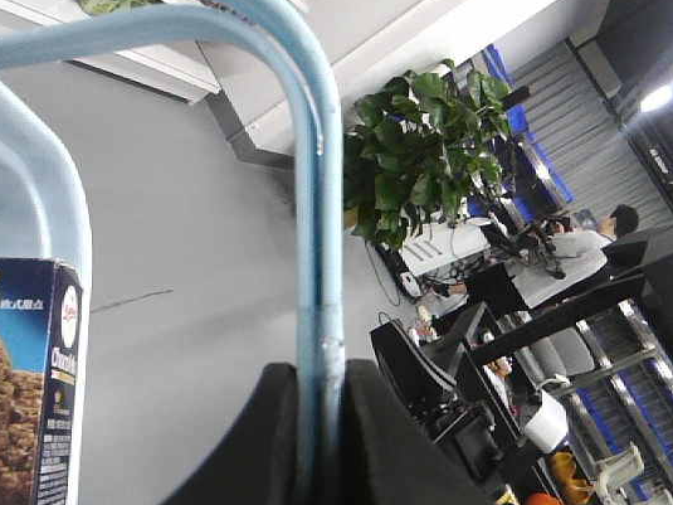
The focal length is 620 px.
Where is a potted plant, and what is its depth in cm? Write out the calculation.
Pixel: (428, 147)
Edges: (391, 80), (459, 209)
Apparent size = √((459 − 391)² + (209 − 80)²) = 146 px
True size ≈ 74.7 cm
Depth = focal length × true size ÷ apparent size = 620 × 74.7 ÷ 146 = 317.2 cm
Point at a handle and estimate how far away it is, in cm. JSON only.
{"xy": [310, 223], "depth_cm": 11.2}
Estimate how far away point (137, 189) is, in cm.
216.0
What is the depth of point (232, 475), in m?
0.078
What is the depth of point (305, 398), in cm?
11.0
